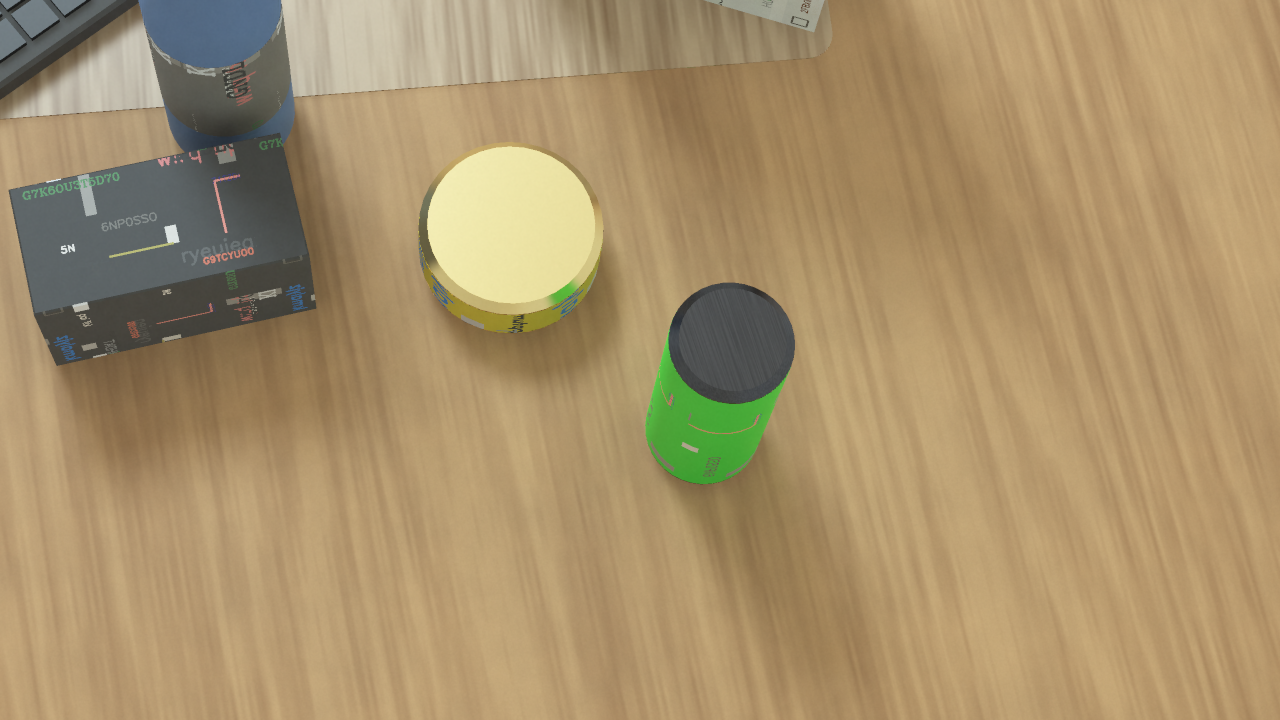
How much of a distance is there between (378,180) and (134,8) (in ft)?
0.481

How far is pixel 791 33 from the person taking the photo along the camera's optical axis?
126.7 cm

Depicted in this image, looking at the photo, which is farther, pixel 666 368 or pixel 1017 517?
pixel 1017 517

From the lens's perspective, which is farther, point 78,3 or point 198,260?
point 78,3

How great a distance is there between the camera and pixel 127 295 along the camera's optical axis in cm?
112.7

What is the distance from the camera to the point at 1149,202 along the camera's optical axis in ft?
4.115

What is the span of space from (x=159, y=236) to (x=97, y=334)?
0.060 m

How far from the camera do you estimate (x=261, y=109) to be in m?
1.172

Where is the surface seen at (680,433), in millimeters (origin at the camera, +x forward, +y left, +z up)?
(1130, -18, -32)

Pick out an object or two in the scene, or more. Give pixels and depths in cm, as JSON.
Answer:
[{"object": "box", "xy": [163, 249], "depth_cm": 113.4}]

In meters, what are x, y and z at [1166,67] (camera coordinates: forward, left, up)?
(1.277, -0.259, 0.144)

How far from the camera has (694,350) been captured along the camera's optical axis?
1071mm

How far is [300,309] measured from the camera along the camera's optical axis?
1200 millimetres

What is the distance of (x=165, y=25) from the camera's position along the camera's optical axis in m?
1.089

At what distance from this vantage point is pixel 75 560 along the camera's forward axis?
1161 millimetres

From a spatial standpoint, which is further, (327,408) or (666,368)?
(327,408)

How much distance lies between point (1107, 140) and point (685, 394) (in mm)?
301

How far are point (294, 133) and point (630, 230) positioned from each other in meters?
0.166
